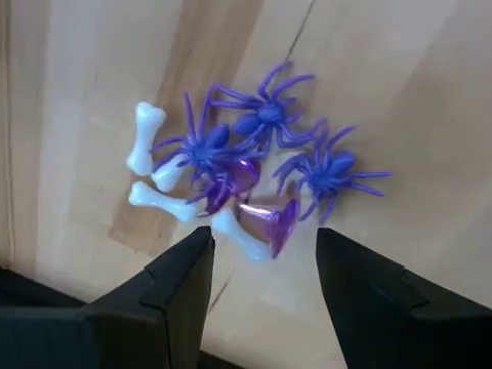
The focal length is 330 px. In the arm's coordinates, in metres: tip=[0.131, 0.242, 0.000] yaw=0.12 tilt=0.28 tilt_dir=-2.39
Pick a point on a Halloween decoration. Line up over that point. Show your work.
Halloween decoration: at (252, 168)
Going straight down, the gripper lands at: (273, 228)
Offset right in the image ≈ -0.007 m
Offset up in the image ≈ 0.023 m
Image right, in the arm's axes = (cos(yaw), sin(yaw)) = (cos(0.12), sin(0.12)) = (0.993, 0.120)
Image up, in the arm's axes = (-sin(yaw), cos(yaw)) = (-0.120, 0.993)
Move = offset right × image right + offset up × image up = -0.007 × (0.993, 0.120) + 0.023 × (-0.120, 0.993) = (-0.010, 0.022) m
Goal = tip + move = (0.131, 0.242) + (-0.010, 0.022) = (0.121, 0.264) m
Distance to move = √((-0.010)² + 0.022²) = 0.024 m
Lined up to begin with (within 0.02 m)? 0.024 ≥ 0.02, so no
